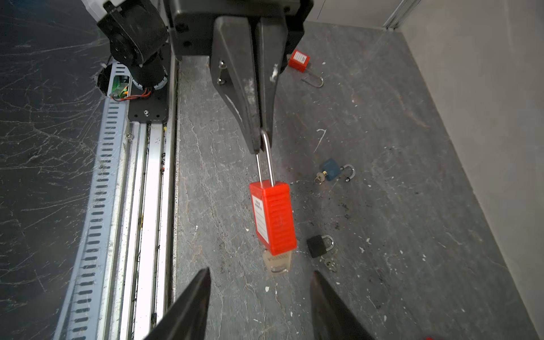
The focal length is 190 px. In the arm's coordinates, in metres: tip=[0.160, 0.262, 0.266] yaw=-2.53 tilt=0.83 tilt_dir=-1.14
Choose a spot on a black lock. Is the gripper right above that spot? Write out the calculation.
Black lock: at (317, 246)
Where the gripper would land: (229, 253)
Gap right in the image: about 0.163 m
Gap up in the image: about 0.011 m
Image right, in the arm's axes = (cos(yaw), sin(yaw)) = (cos(-2.53), sin(-2.53)) = (-0.819, -0.574)
Image up, in the arm's axes = (-sin(yaw), cos(yaw)) = (0.574, -0.819)
Move = gap right * image right + gap up * image up = 0.163 * (-0.819, -0.574) + 0.011 * (0.574, -0.819) = (-0.127, -0.103) m
Target = tip + move = (0.160, 0.262) + (-0.127, -0.103) = (0.033, 0.159) m
Length of the move = sqrt((-0.127)^2 + (-0.103)^2) = 0.164 m
Lined up (within 0.02 m)? 0.164 >= 0.02, so no
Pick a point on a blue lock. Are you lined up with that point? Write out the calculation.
Blue lock: at (331, 173)
Where the gripper would land: (229, 253)
Gap right in the image: about 0.206 m
Gap up in the image: about 0.147 m
Image right, in the arm's axes = (cos(yaw), sin(yaw)) = (cos(-2.53), sin(-2.53)) = (-0.819, -0.574)
Image up, in the arm's axes = (-sin(yaw), cos(yaw)) = (0.574, -0.819)
Move = gap right * image right + gap up * image up = 0.206 * (-0.819, -0.574) + 0.147 * (0.574, -0.819) = (-0.084, -0.239) m
Target = tip + move = (0.160, 0.262) + (-0.084, -0.239) = (0.076, 0.023) m
Length of the move = sqrt((-0.084)^2 + (-0.239)^2) = 0.253 m
Lined up (within 0.02 m)? 0.253 >= 0.02, so no
